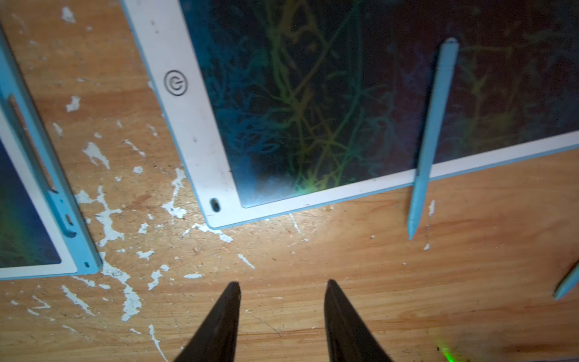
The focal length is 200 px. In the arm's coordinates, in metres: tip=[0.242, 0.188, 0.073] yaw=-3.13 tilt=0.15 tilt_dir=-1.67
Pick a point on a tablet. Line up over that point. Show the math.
Tablet: pixel (292, 87)
Where the gripper would land: (284, 222)
Offset right in the image ≈ 0.005 m
Offset up in the image ≈ 0.088 m
Image right, in the arm's axes = (cos(yaw), sin(yaw)) = (cos(-3.13), sin(-3.13)) = (-1.000, -0.012)
Image up, in the arm's axes = (-sin(yaw), cos(yaw)) = (0.012, -1.000)
Move = offset right * image right + offset up * image up = 0.005 * (-1.000, -0.012) + 0.088 * (0.012, -1.000) = (-0.004, -0.088) m
New position = tip + move = (0.242, 0.188) + (-0.004, -0.088) = (0.238, 0.100) m
Length of the move = sqrt((-0.004)^2 + (-0.088)^2) = 0.088 m
Lined up before the move (within 0.02 m)? 0.088 >= 0.02, so no
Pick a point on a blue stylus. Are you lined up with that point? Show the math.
Blue stylus: pixel (449, 48)
Where the gripper would land: (284, 222)
Offset right in the image ≈ 0.094 m
Offset up in the image ≈ 0.108 m
Image right, in the arm's axes = (cos(yaw), sin(yaw)) = (cos(-3.13), sin(-3.13)) = (-1.000, -0.012)
Image up, in the arm's axes = (-sin(yaw), cos(yaw)) = (0.012, -1.000)
Move = offset right * image right + offset up * image up = 0.094 * (-1.000, -0.012) + 0.108 * (0.012, -1.000) = (-0.093, -0.109) m
New position = tip + move = (0.242, 0.188) + (-0.093, -0.109) = (0.149, 0.079) m
Length of the move = sqrt((-0.093)^2 + (-0.109)^2) = 0.143 m
Lined up (within 0.02 m)? 0.143 >= 0.02, so no
